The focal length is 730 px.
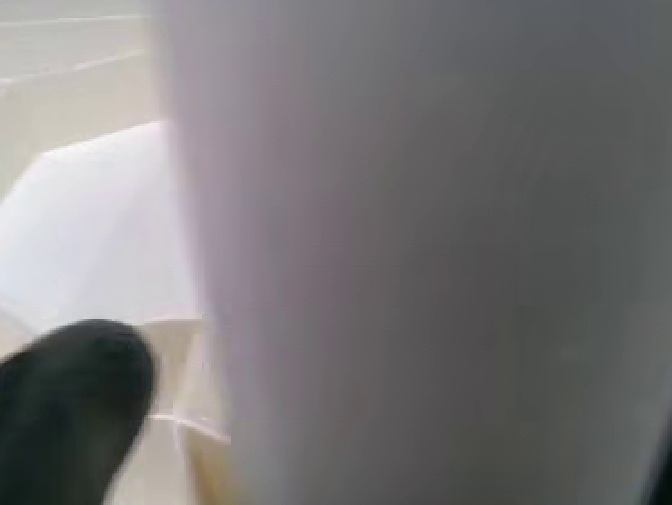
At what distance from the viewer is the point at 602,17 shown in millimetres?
40

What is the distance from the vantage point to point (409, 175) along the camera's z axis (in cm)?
4.4

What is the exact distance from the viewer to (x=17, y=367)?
7.3 cm

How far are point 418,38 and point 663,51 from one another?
0.014 metres

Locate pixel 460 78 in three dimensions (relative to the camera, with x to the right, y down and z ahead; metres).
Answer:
(0.007, -0.010, 0.041)

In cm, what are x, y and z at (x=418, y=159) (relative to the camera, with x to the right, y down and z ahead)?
(0.5, -0.5, 4.3)

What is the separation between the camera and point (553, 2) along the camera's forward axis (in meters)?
0.039

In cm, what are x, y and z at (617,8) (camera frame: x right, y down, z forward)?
(1.5, -1.3, 4.0)

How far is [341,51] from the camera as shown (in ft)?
0.136

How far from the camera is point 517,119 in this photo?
1.66 inches

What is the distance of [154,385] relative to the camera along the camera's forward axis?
3.69 inches

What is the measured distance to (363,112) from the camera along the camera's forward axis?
1.68 inches

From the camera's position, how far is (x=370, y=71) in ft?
0.136
